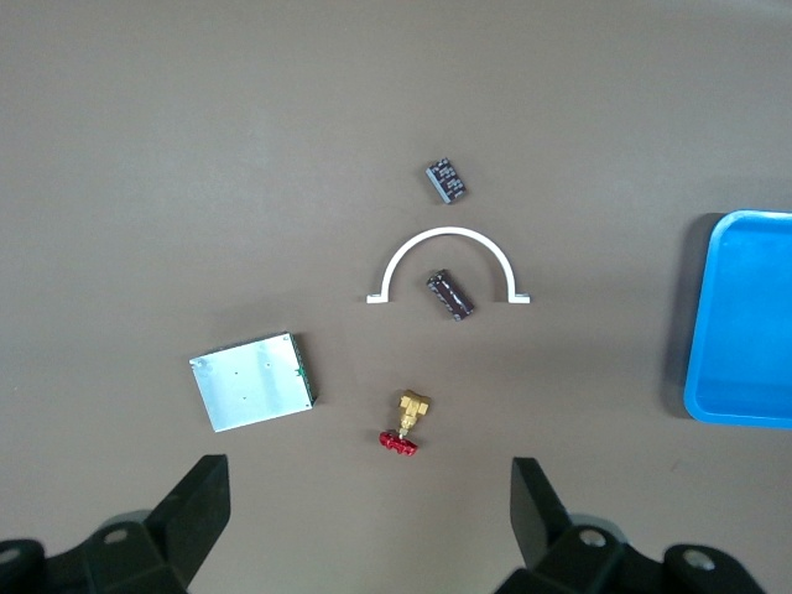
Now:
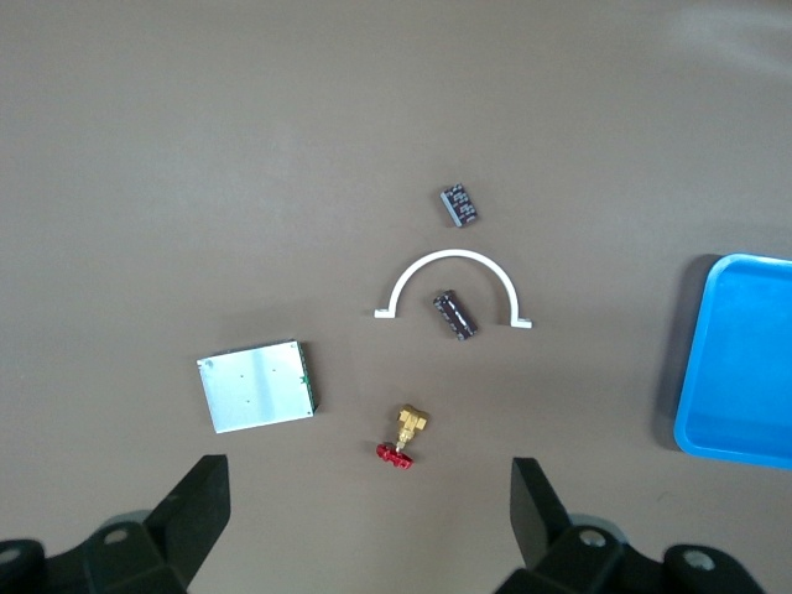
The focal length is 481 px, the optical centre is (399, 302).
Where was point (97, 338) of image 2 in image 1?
[87, 344]
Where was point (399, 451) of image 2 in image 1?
[402, 437]
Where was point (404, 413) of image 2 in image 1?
[404, 399]
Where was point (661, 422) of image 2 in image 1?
[670, 390]
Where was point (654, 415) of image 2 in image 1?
[662, 383]
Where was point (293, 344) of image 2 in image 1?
[286, 337]
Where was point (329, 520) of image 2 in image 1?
[338, 511]
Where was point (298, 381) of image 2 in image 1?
[294, 374]
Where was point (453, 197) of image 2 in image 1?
[439, 172]
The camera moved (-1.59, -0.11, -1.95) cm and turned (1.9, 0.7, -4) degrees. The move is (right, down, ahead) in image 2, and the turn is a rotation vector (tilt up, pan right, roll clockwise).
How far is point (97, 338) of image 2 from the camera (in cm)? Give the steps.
In image 1: (87, 344)
Lens distortion: small
With the camera's turn undone = (87, 344) rotated by (-1.9, -0.7, 4) degrees = (75, 338)
Parallax in x = 75 - 97 = -22 px
Pixels from centre = 75 - 399 = -324 px
Depth = (focal length × move right - pixels from centre × move ahead) / parallax = (481 × (-1.59) - (-324) × (-1.95)) / (-22) = (-764.79 - 631.8) / (-22) = -1396.59 / (-22) = 63.5 cm
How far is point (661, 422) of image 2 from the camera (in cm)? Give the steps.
In image 1: (670, 390)
Lens distortion: small
With the camera's turn undone = (670, 390) rotated by (-1.9, -0.7, 4) degrees = (657, 424)
Parallax in x = 657 - 661 = -4 px, too small to triangulate
Depth ≈ 63.9 cm
